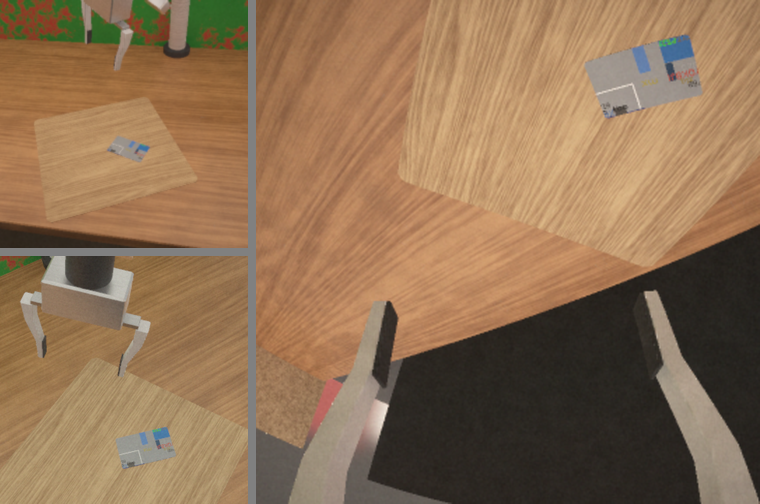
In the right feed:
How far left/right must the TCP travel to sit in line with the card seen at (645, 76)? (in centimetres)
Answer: Should be 10.8 cm right.
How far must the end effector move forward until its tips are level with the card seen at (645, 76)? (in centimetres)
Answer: About 19.4 cm along the axis.
